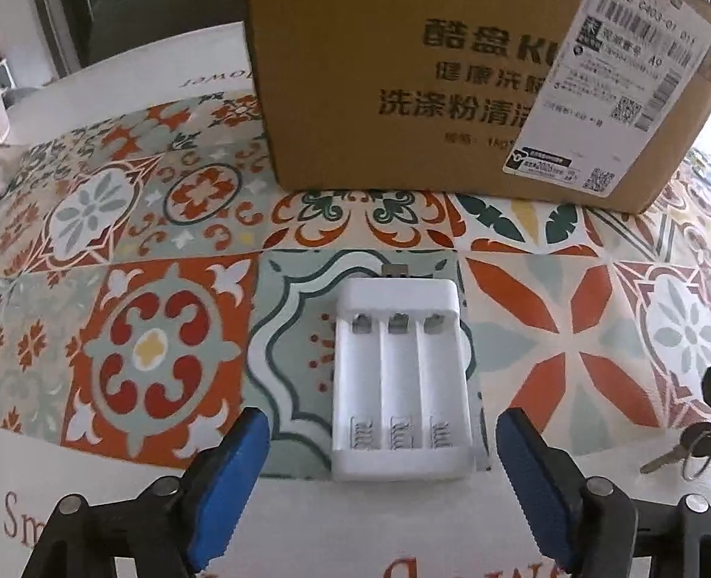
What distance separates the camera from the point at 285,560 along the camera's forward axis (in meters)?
0.099

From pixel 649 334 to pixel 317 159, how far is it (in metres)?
0.191

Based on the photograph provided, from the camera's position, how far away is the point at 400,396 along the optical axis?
4.95 inches

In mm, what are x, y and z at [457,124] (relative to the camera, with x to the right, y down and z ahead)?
(45, -76, 153)

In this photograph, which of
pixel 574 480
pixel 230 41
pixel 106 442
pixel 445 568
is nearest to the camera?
pixel 574 480

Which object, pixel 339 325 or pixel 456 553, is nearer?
pixel 456 553

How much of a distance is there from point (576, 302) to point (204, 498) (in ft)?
0.556

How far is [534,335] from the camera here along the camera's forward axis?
0.475ft

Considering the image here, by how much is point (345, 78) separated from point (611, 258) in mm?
166

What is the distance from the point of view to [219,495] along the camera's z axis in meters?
0.071

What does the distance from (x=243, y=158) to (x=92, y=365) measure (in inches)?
5.89

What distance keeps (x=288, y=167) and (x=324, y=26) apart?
0.077 metres

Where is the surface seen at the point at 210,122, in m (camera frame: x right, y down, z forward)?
(-0.113, -0.128, 0.249)

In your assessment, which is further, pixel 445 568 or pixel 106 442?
pixel 106 442

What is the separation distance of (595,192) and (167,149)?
0.286m

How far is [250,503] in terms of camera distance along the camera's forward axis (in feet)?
0.363

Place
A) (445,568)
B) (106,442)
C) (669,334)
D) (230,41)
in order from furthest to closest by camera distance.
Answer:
(230,41)
(669,334)
(106,442)
(445,568)

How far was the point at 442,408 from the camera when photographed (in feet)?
0.398

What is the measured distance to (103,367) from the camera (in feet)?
0.459

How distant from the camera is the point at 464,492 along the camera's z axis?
11.1 centimetres

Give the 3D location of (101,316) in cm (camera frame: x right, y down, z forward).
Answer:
(-12.9, 1.1, 15.5)

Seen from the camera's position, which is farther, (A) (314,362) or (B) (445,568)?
(A) (314,362)

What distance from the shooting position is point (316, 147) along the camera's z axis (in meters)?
0.168
